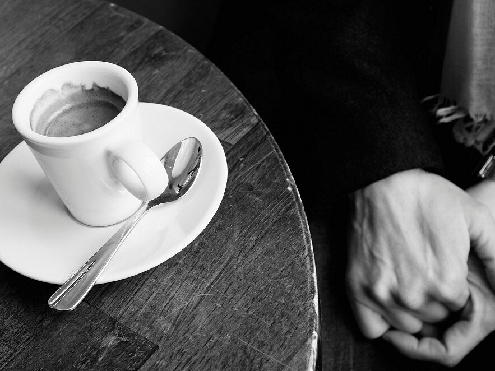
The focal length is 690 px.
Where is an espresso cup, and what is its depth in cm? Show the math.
Position in the image: (89, 140)
Edges: (51, 69), (129, 215)
Span in pixels = sqrt((129 - 51)^2 + (215 - 69)^2) = 166 px
Real span: about 8.1 cm
Depth = focal length * real span / span in pixels = 690 * 8.1 / 166 = 33.7 cm
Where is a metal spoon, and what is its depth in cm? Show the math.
Position in the image: (98, 263)
Edges: (57, 310), (200, 143)
Span in pixels = sqrt((200 - 57)^2 + (310 - 143)^2) = 220 px
Real span: about 10.9 cm
Depth = focal length * real span / span in pixels = 690 * 10.9 / 220 = 34.2 cm
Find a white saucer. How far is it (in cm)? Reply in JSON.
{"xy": [73, 241], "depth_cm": 34.3}
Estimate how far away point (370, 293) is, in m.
0.440
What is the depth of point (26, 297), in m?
0.339
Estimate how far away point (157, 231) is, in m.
0.343
